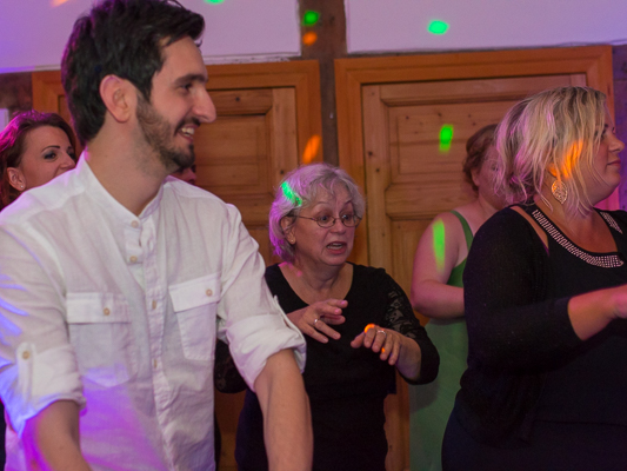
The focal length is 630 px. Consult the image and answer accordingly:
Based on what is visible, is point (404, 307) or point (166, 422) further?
point (404, 307)

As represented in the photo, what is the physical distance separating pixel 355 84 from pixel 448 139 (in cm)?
59

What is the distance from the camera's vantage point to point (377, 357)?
214 centimetres

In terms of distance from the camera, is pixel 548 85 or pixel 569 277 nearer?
pixel 569 277

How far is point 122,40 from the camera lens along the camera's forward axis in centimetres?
131

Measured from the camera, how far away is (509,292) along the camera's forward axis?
5.01 ft

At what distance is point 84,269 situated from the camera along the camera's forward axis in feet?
4.11

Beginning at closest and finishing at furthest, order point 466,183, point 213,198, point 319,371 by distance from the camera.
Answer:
point 213,198 → point 319,371 → point 466,183

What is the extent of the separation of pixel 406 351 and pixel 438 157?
1.68m

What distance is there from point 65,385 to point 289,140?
2448 millimetres

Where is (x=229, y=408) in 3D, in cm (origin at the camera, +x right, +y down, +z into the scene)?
(-45, 92, 335)

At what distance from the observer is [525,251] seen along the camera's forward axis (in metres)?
1.56

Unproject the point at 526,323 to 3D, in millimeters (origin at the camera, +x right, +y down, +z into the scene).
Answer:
(487, 200, 1443)

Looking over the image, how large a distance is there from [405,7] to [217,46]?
1.04 m

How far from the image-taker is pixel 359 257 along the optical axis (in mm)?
3418

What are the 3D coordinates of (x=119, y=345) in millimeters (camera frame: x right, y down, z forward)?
(-398, 225, 1276)

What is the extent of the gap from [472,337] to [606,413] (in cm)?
35

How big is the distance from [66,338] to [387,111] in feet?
8.45

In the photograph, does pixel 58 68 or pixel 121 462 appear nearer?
pixel 121 462

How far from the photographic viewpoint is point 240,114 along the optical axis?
3.41 meters

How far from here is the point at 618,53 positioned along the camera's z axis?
3.41m

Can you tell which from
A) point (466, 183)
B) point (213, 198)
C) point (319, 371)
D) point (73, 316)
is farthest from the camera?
point (466, 183)

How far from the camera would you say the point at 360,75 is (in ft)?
11.1
